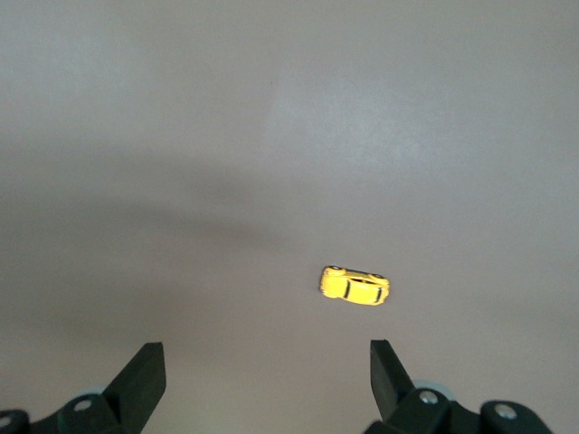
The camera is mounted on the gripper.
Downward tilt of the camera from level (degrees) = 79 deg
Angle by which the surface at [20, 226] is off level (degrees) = 0 deg
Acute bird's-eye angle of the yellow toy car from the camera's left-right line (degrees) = 5 deg
